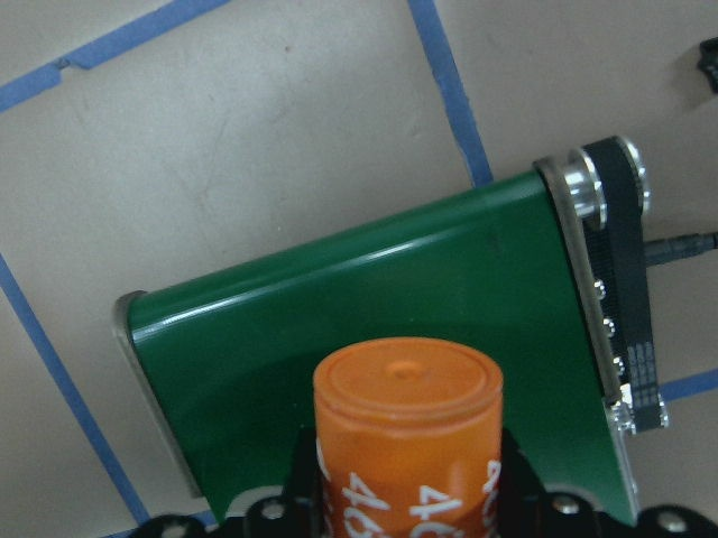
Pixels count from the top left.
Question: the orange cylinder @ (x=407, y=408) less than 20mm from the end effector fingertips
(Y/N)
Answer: N

